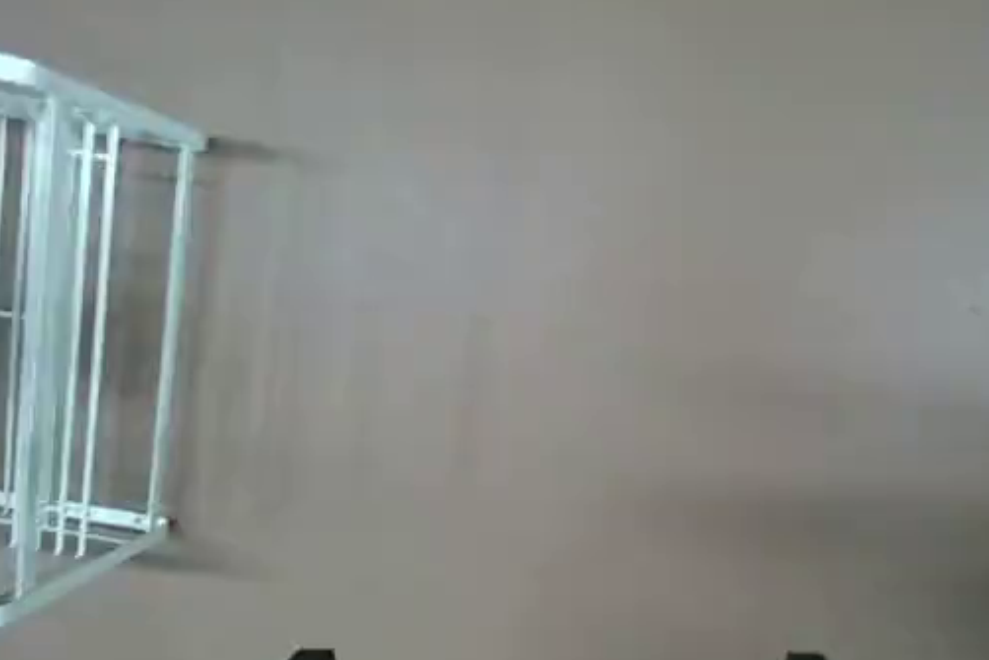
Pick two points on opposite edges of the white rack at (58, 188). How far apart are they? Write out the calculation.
Physical size ≈ 31.9 cm
Opposite edges: (89, 87), (89, 580)
Apparent size = 580 − 87 = 493 px
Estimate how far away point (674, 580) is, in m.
0.611
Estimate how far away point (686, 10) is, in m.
0.557
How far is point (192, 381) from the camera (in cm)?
59.2
